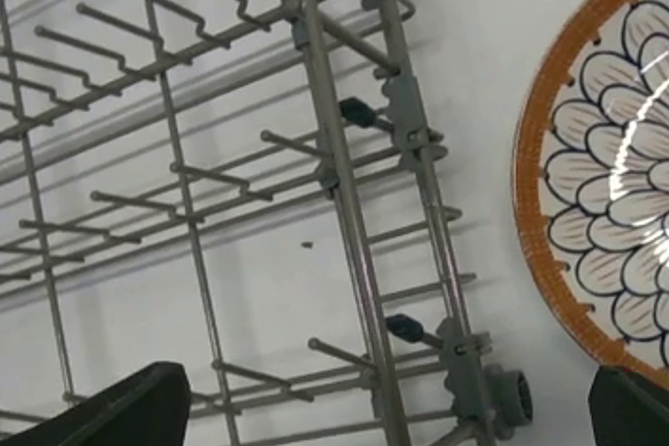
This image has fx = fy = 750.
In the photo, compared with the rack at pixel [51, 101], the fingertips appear lower.
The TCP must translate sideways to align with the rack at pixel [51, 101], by 0.202 m to the left.
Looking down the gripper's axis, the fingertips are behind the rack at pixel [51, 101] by 0.294 m.
